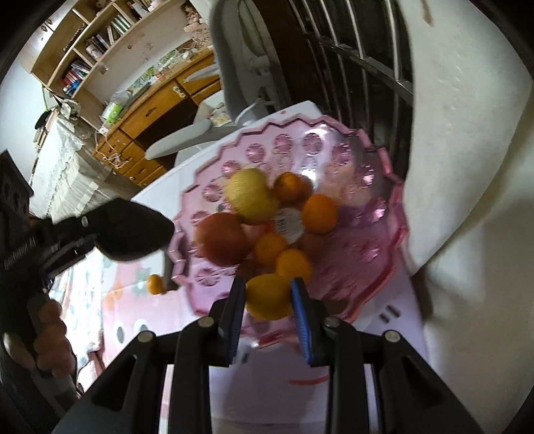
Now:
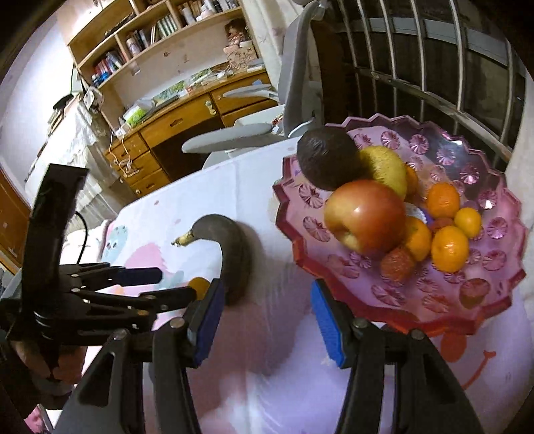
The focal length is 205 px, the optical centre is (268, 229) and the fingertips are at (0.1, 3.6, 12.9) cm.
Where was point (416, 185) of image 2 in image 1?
[300, 192]
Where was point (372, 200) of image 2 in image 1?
[211, 237]
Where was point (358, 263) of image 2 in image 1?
[223, 271]
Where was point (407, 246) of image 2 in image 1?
[255, 261]
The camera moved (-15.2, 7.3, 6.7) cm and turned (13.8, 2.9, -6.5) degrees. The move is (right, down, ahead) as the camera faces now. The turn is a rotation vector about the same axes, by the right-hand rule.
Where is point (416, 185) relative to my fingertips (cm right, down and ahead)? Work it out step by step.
Same point in image 1: (300, 192)
Lens distortion: too large to triangulate
Depth by eye ~ 19.6 cm
Right of the camera ~ 17.9 cm
Down from the camera ~ -5.3 cm
From the fingertips = (right, down, depth) - fingertips = (17.9, -5.3, 19.6) - (0.1, 3.6, 12.9) = (17.8, -8.9, 6.7) cm
Between the fingers? no
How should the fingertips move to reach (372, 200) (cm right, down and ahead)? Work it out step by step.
Same point in image 1: (211, 237)
Lens distortion: too large to triangulate
Depth by eye ~ 13.4 cm
Right of the camera ~ 7.6 cm
Down from the camera ~ -2.1 cm
From the fingertips = (right, down, depth) - fingertips = (7.6, -2.1, 13.4) - (0.1, 3.6, 12.9) = (7.5, -5.7, 0.5) cm
Between the fingers? no
